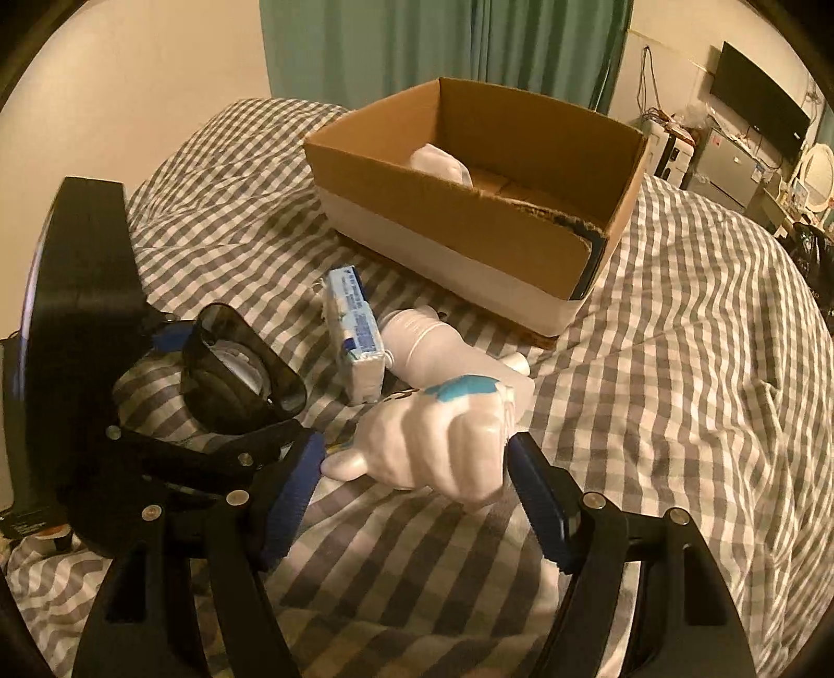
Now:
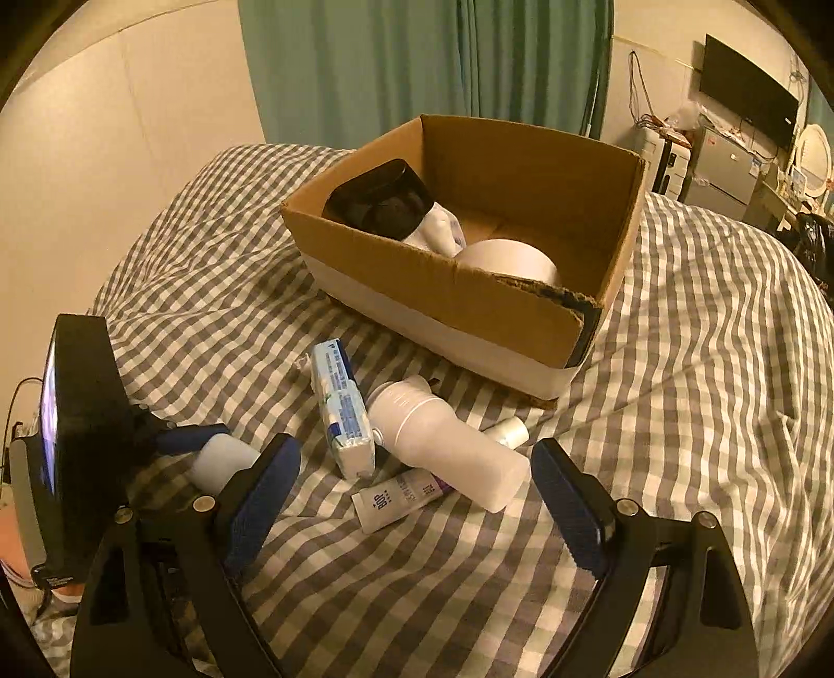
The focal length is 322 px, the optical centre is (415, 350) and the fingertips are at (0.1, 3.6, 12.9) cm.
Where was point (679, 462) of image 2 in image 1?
[672, 403]
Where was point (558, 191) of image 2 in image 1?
[563, 156]
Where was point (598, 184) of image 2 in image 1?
[602, 154]
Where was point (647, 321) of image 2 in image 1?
[640, 282]
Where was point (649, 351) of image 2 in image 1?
[643, 307]
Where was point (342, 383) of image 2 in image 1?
[358, 303]
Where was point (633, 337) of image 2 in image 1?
[627, 294]
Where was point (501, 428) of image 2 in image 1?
[503, 361]
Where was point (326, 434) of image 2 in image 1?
[338, 354]
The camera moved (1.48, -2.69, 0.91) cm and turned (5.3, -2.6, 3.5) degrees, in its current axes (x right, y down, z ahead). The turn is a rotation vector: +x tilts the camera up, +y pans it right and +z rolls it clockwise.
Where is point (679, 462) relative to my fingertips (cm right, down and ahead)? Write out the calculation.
Match in image 1: (672, 403)
Lens distortion: too large to triangulate
Estimated depth ≈ 12.1 cm
Right of the camera ≈ 14.2 cm
Down from the camera ≈ 6.0 cm
From the fingertips = (right, down, depth) - fingertips = (14.2, 6.0, 12.1) - (0.1, 3.6, 12.9) = (14.1, 2.4, -0.8) cm
Between the fingers? no
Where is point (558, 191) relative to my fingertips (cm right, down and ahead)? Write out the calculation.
Match in image 1: (563, 156)
Lens distortion: too large to triangulate
Estimated depth ≈ 24.9 cm
Right of the camera ≈ 13.1 cm
Down from the camera ≈ -14.6 cm
From the fingertips = (right, down, depth) - fingertips = (13.1, -14.6, 24.9) - (0.1, 3.6, 12.9) = (13.0, -18.2, 12.0) cm
Between the fingers? no
